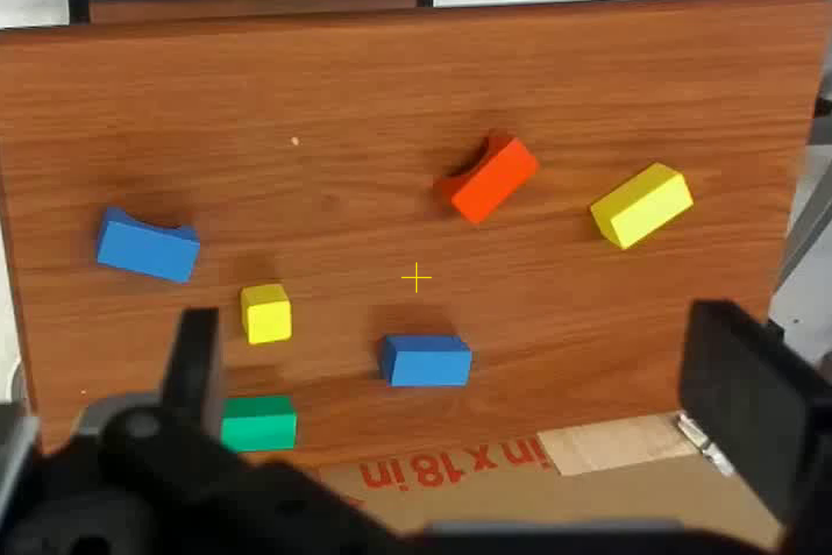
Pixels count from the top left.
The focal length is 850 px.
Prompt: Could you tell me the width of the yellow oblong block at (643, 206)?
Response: 4.3 cm

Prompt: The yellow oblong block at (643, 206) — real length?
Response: 7.0 cm

